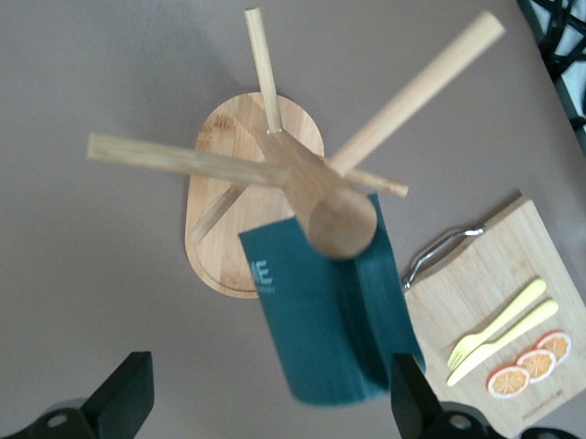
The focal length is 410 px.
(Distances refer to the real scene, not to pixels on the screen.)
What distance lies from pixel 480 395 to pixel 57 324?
539mm

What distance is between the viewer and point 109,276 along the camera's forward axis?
1.400 feet

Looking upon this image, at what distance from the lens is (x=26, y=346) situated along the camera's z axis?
436 millimetres

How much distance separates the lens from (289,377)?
7.55 inches

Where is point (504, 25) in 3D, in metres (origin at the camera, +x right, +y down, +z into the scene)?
(0.217, -0.198, 0.411)

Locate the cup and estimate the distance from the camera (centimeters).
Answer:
(320, 315), 17.0 centimeters

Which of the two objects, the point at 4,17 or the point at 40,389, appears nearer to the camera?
the point at 4,17

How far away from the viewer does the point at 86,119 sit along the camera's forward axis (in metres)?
0.376

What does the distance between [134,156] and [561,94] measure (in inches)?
18.99

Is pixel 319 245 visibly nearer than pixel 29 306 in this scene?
Yes

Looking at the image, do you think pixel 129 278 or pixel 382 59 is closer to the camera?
pixel 382 59

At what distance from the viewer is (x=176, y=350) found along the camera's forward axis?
0.468 m

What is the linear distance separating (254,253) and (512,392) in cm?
53.3

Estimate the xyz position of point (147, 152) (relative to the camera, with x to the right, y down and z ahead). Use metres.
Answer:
(-0.052, -0.024, 0.146)

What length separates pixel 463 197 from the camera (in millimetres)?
464

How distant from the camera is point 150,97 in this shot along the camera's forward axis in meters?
0.379

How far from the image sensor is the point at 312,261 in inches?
6.62

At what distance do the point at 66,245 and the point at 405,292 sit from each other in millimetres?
371
